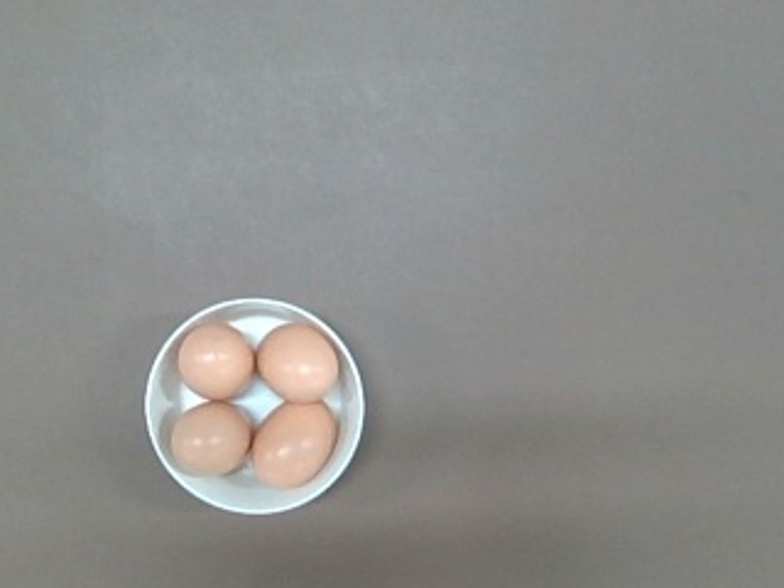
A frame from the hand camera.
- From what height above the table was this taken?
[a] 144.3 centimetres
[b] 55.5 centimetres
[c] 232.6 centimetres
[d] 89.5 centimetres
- [b]
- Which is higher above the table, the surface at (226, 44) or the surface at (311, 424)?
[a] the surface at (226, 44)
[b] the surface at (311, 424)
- [b]
